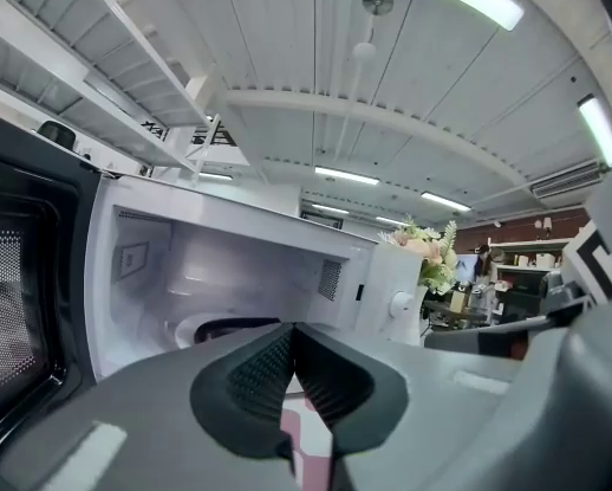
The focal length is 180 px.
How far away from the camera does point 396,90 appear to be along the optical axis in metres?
1.446

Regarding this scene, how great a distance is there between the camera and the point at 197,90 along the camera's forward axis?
1300 millimetres

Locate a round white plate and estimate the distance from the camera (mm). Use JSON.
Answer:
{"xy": [183, 328], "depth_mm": 213}

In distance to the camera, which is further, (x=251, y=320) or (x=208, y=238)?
(x=208, y=238)

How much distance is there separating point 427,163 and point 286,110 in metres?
2.493

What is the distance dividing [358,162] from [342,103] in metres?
1.564

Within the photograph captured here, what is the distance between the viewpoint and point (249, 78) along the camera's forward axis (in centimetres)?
161.3

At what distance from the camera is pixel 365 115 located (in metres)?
1.780

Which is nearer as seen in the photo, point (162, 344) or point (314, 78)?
point (162, 344)

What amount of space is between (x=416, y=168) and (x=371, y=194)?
4.396ft

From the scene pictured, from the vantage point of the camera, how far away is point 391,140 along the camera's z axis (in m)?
2.305

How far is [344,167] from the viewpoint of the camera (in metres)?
3.529

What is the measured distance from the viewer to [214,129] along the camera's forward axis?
1.260 meters

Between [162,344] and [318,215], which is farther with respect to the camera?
[318,215]

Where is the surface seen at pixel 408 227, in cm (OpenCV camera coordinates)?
(18.2, -3.0, 29.2)

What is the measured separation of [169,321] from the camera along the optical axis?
251mm

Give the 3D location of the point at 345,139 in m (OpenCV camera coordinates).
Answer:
(0.659, -1.717, 2.571)

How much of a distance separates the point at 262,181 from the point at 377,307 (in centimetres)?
451.4
